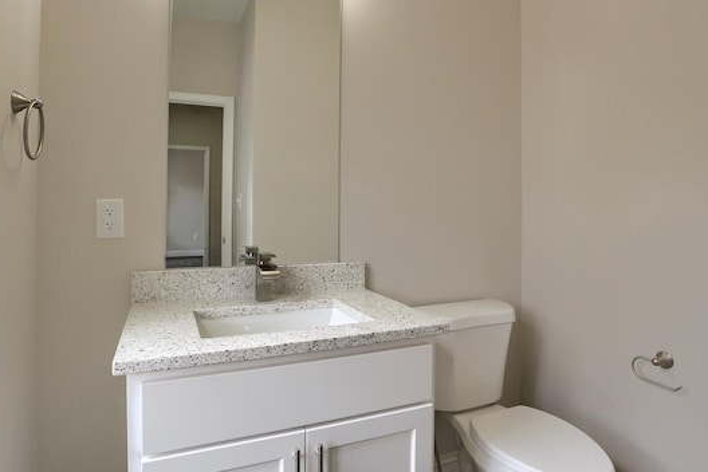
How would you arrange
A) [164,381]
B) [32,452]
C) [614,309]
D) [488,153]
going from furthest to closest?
[488,153], [614,309], [32,452], [164,381]

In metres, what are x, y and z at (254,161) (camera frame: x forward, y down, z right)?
(1.44, -0.26, -0.35)

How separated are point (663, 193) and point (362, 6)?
125 centimetres

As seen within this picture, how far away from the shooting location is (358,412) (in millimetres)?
1037

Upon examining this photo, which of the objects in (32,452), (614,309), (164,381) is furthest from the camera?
(614,309)

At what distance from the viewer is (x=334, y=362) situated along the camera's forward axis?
1.01 m

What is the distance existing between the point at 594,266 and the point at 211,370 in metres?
1.42

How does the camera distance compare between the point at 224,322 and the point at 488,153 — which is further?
the point at 488,153

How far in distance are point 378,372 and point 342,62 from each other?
1.11 m

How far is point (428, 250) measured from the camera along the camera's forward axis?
1.73m

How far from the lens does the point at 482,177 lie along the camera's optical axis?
1821 mm

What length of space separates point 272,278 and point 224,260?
21 centimetres

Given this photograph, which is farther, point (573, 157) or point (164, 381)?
point (573, 157)

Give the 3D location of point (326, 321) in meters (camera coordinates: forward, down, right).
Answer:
(1.39, 0.28, -0.09)

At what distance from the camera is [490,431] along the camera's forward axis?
1382mm

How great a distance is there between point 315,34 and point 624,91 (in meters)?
1.12

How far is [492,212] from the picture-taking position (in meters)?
1.85

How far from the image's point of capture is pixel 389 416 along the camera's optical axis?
107cm

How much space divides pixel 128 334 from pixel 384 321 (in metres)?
0.64

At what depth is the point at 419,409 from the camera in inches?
43.8

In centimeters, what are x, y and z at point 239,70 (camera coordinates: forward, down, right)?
(140, -57, -40)

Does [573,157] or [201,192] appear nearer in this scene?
[201,192]

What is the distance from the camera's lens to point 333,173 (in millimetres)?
1545
